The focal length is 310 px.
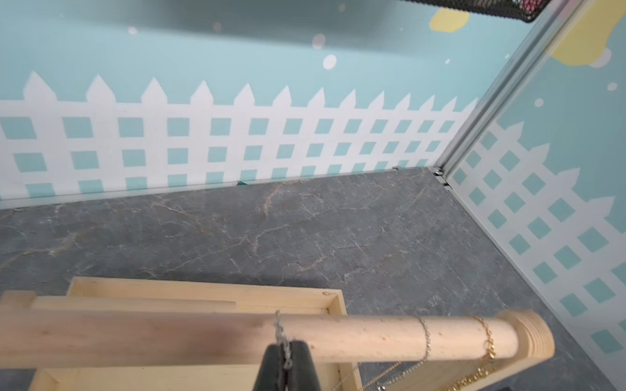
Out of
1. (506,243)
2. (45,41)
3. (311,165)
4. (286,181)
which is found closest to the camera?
(45,41)

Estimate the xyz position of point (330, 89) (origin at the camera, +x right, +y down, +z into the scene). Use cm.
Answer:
(2.5, -15.6, 49.4)

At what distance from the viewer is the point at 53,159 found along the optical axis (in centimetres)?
37.6

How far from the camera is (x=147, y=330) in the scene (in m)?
0.109

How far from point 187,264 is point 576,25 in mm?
708

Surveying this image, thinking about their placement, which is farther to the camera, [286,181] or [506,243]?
[506,243]

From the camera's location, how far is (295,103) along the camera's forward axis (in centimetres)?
48.3

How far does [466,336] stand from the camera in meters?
0.156

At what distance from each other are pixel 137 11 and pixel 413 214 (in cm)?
52.3

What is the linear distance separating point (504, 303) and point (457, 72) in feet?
1.227

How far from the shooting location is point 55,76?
0.315 metres

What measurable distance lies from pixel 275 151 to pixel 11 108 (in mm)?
350

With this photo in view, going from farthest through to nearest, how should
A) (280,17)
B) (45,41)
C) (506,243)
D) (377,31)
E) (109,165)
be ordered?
(506,243) → (377,31) → (109,165) → (280,17) → (45,41)

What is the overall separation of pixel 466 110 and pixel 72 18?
68.1 cm

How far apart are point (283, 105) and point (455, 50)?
0.309 m

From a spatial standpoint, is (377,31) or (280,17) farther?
(377,31)

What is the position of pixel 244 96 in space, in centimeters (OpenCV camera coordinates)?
(-9.9, -13.2, 43.6)

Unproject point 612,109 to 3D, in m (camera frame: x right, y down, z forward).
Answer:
(0.460, -0.126, 0.534)

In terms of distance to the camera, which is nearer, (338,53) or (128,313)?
(128,313)

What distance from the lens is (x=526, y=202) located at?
2.138 feet

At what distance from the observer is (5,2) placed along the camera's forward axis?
0.845ft

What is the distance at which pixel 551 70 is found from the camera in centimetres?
59.5

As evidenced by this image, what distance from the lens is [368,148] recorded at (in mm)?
635
